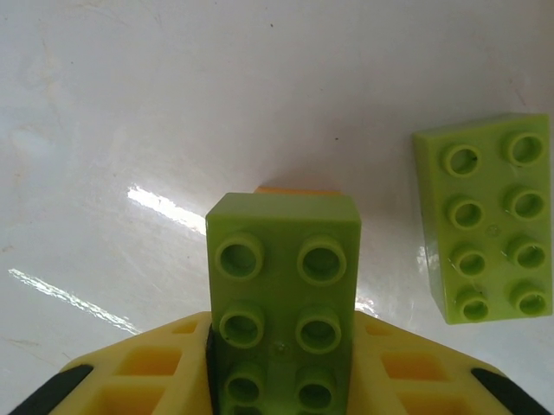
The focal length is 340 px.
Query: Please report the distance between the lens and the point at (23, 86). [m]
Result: I'd say 0.131 m.
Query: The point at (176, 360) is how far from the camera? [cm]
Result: Looks like 6.8 cm.
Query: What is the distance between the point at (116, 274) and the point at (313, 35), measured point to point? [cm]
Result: Around 12.6 cm, point to point.
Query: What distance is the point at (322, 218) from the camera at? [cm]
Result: Depth: 7.2 cm.
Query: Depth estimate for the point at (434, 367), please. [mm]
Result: It's roughly 69 mm from the lens.
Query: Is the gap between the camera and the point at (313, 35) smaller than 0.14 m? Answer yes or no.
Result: Yes
